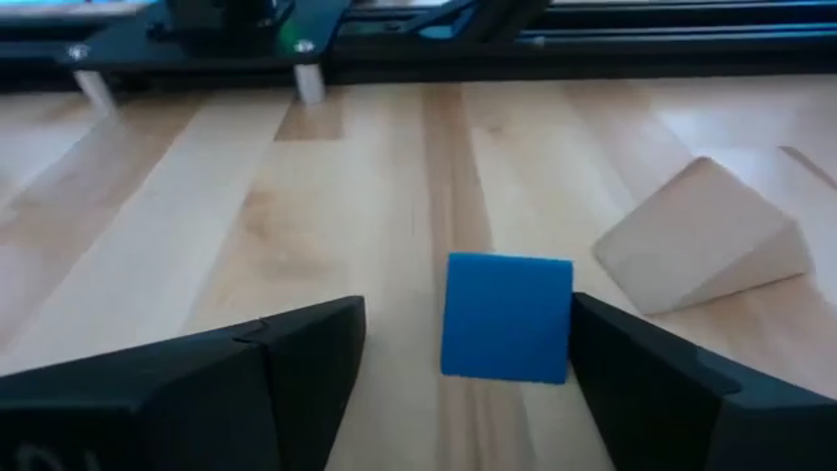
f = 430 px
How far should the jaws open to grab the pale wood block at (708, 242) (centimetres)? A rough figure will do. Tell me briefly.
Approximately 4 centimeters.
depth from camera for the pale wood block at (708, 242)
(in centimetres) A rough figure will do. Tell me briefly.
Looks like 11 centimeters.
